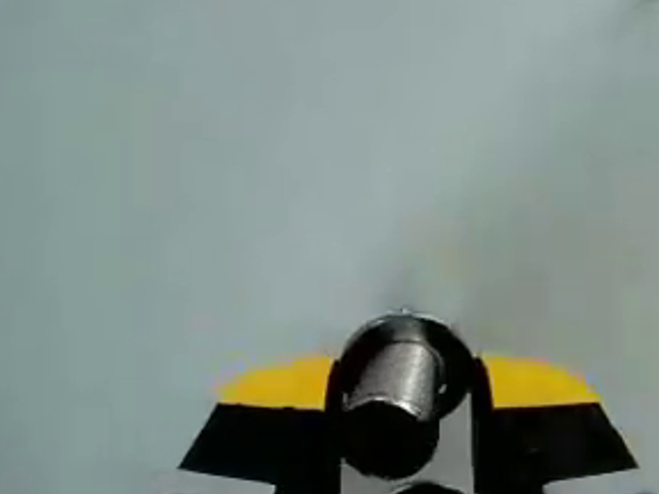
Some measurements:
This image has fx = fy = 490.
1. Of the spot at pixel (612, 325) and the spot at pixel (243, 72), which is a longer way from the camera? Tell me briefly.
The spot at pixel (243, 72) is the more distant one.
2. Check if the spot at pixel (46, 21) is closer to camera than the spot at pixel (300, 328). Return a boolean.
false
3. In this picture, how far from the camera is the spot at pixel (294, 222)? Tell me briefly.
It's roughly 6.2 inches from the lens.
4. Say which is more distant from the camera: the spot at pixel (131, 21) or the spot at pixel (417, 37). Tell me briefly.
The spot at pixel (131, 21), it's more distant.
